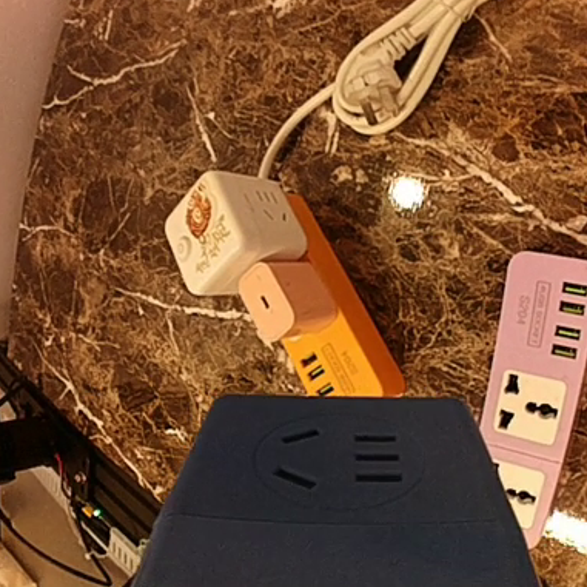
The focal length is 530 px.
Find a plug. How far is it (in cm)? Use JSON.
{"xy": [234, 221], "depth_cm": 27.4}
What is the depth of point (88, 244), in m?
0.517
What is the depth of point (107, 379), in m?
0.506
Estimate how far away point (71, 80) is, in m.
0.541
